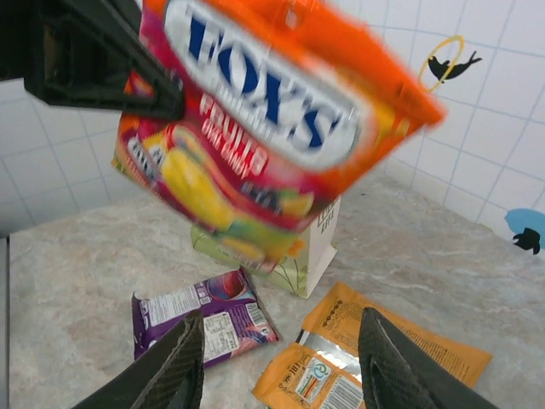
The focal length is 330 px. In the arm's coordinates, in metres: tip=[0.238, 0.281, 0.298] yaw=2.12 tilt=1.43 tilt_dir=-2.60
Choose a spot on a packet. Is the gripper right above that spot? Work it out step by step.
Packet: at (237, 327)
Going straight down, the gripper lands: below the image
Offset right in the image ≈ -0.054 m
Offset up in the image ≈ 0.187 m
Image right, in the arm's axes = (cos(yaw), sin(yaw)) = (cos(2.12), sin(2.12)) = (-0.522, 0.853)
Image up, in the arm's axes = (-sin(yaw), cos(yaw)) = (-0.853, -0.522)
Move = offset right × image right + offset up × image up = -0.054 × (-0.522, 0.853) + 0.187 × (-0.853, -0.522) = (-0.131, -0.144) m
New position = tip + move = (0.238, 0.281) + (-0.131, -0.144) = (0.107, 0.137) m
Length of the move = √((-0.131)² + (-0.144)²) = 0.195 m
Lined up (within 0.02 m)? 0.195 ≥ 0.02, so no
